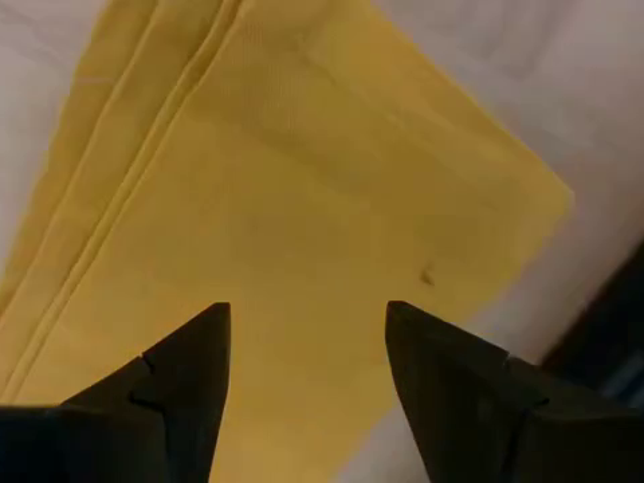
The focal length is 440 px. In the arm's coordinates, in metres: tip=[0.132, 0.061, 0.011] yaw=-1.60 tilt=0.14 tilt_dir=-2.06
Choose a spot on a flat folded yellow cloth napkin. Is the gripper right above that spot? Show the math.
Flat folded yellow cloth napkin: at (277, 216)
Where the gripper would land: (292, 279)
Gap right in the picture ≈ -0.005 m
Gap up in the picture ≈ 0.020 m
Picture right, in the arm's axes = (cos(yaw), sin(yaw)) = (cos(-1.60), sin(-1.60)) = (-0.029, -1.000)
Picture up, in the arm's axes = (-sin(yaw), cos(yaw)) = (1.000, -0.029)
Move = gap right · picture right + gap up · picture up = -0.005 · (-0.029, -1.000) + 0.020 · (1.000, -0.029) = (0.020, 0.004) m
New position = tip + move = (0.132, 0.061) + (0.020, 0.004) = (0.152, 0.065) m
Distance to move = √(0.020² + 0.004²) = 0.02040 m
Lined up (within 0.02 m)? 0.02040 ≥ 0.02, so no
